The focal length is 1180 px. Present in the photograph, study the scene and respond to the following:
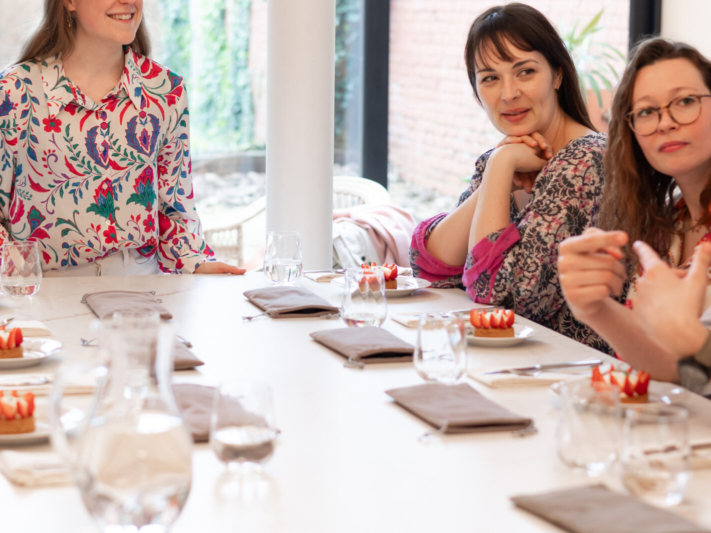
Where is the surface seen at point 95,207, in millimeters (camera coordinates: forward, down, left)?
(3108, -156, 687)

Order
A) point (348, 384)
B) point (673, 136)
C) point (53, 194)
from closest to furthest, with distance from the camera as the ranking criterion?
point (348, 384) → point (673, 136) → point (53, 194)

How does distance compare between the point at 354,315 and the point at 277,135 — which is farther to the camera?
the point at 277,135

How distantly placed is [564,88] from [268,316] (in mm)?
979

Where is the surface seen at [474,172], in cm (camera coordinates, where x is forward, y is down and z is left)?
(296, -24, -30)

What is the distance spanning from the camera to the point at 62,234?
3.10 meters

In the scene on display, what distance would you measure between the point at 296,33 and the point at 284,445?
2.60m

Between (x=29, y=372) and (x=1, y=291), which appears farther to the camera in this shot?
(x=1, y=291)

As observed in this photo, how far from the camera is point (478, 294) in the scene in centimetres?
270

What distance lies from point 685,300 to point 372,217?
3.33 metres

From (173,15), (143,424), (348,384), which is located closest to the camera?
(143,424)

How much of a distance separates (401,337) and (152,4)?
12.3 ft

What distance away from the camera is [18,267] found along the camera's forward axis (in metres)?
2.28

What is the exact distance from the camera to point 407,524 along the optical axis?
1333 mm

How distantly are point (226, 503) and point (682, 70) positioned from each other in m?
1.41

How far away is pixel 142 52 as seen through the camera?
10.7ft

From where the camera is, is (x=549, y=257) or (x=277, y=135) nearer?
(x=549, y=257)

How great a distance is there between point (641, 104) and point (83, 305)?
1253 millimetres

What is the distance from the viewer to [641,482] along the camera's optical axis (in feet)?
4.45

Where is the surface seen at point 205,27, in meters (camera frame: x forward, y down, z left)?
(5.69, -1.16, 0.73)

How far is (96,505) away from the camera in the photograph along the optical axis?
1.22 metres

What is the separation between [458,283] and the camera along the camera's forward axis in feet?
9.71

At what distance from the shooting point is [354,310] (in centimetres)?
221
